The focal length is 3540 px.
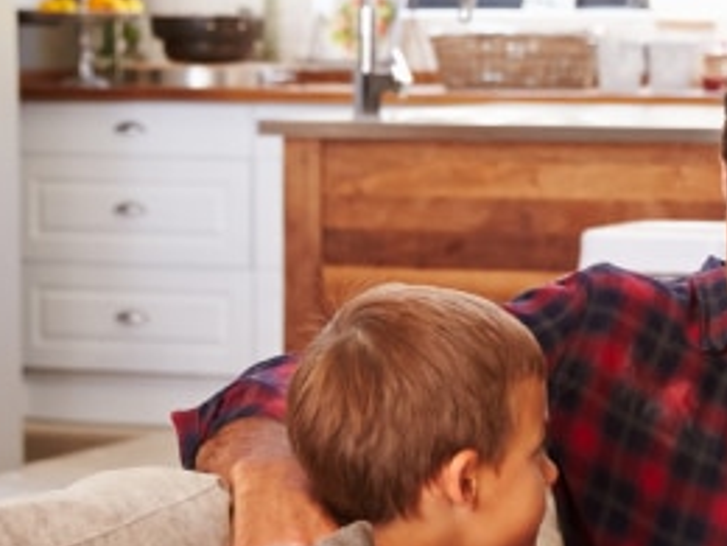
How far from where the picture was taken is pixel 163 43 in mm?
9005

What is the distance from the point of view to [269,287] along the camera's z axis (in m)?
8.06

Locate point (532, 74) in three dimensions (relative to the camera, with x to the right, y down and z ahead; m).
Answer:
(0.41, -0.49, 8.66)

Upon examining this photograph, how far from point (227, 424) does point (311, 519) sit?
0.58 feet

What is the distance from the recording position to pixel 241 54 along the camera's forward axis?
891 cm

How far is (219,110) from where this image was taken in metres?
8.06

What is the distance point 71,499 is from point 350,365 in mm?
188

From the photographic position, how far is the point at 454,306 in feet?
7.13

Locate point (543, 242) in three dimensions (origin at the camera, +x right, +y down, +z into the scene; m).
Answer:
(0.30, -0.05, 5.91)

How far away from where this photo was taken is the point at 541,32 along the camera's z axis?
351 inches

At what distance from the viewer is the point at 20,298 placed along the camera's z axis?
808 cm

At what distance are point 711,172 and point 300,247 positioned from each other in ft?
2.54

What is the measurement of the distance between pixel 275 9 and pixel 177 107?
1034mm

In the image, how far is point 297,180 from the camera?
609 centimetres

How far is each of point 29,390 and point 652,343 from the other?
6137mm

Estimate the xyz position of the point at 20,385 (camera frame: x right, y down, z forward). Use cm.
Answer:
(-73, 24, 767)

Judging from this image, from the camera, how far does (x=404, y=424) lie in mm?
2112
